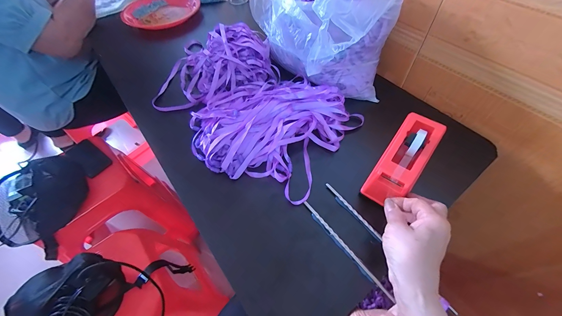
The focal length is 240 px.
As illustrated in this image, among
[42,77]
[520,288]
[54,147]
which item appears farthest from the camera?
[54,147]

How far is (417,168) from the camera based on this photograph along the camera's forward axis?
350 millimetres

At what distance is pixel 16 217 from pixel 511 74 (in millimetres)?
1130

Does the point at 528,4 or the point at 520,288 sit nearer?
the point at 528,4

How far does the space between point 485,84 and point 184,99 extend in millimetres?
611

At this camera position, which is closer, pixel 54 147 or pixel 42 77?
pixel 42 77

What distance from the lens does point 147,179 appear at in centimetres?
127.4

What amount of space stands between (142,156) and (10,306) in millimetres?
824

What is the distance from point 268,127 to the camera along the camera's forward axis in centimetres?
42.5

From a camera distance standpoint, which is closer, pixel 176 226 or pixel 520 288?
pixel 520 288

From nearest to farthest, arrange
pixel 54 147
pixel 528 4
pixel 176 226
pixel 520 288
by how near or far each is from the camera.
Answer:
pixel 528 4 → pixel 520 288 → pixel 176 226 → pixel 54 147

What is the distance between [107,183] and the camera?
760 millimetres

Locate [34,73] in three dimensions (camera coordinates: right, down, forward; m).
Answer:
(-0.753, -0.260, 0.736)

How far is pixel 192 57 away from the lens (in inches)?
22.00

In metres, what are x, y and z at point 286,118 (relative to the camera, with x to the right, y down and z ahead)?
(0.010, -0.070, 0.433)

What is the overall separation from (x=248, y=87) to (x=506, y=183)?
1.834 ft

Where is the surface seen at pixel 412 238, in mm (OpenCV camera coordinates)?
(140, 87, 257)

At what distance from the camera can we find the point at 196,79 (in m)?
0.551

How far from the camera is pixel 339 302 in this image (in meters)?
0.303

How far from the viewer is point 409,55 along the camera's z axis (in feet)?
1.657

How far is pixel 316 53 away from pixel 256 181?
242 millimetres

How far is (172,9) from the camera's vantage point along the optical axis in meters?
0.817

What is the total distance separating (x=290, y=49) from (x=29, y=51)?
77.2 cm
